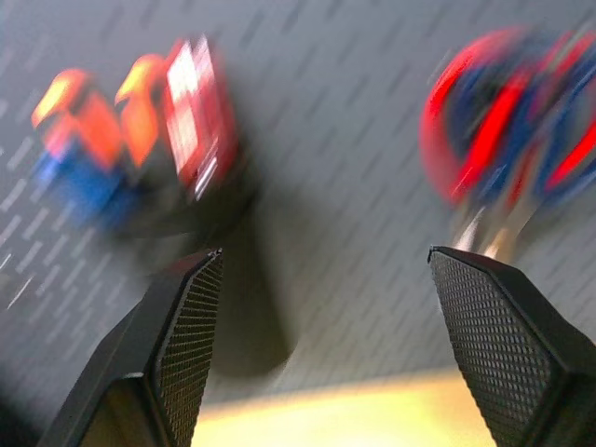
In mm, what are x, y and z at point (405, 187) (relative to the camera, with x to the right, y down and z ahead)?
(74, -26, 254)

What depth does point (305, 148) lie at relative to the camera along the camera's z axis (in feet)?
0.801

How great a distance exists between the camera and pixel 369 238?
27.9cm

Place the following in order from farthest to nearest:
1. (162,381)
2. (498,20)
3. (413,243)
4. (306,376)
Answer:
1. (306,376)
2. (413,243)
3. (498,20)
4. (162,381)

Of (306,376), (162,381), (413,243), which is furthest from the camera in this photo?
(306,376)

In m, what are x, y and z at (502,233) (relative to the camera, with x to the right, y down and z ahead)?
(0.148, 0.006, 0.264)

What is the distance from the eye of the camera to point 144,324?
6.6 centimetres

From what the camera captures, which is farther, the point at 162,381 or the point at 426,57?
the point at 426,57

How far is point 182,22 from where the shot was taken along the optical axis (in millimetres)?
208

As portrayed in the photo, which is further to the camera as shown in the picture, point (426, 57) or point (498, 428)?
point (426, 57)

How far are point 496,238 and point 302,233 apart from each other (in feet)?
0.468

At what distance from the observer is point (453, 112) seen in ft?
0.721

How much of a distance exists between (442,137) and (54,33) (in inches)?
9.53

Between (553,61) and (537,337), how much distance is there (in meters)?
0.205

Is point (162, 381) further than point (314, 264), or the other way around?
point (314, 264)

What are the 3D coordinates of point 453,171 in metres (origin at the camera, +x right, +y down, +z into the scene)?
(0.103, -0.035, 0.242)

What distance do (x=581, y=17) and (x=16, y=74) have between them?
32.7 cm

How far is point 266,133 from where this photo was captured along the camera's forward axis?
0.784 feet

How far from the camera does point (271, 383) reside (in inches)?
14.83

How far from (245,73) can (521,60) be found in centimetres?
15.6

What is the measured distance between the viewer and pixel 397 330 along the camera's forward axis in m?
0.328

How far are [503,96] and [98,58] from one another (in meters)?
0.239

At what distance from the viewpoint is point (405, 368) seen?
0.354 m
